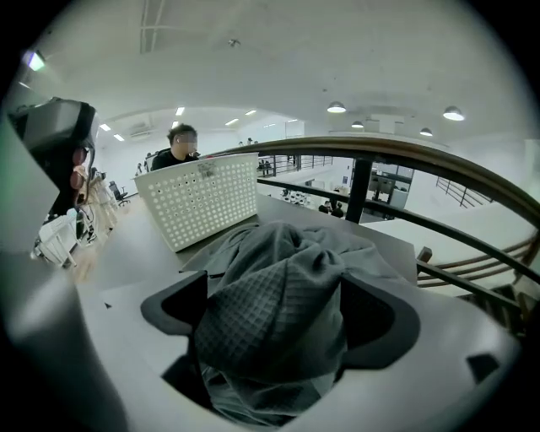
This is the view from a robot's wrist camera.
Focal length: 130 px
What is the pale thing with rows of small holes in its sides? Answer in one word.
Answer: Basket
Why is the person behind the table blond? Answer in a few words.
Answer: They aren't; their hair is dark.
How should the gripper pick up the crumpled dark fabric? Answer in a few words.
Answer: Pinch a raised fold and lift
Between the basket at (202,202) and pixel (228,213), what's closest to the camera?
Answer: basket at (202,202)
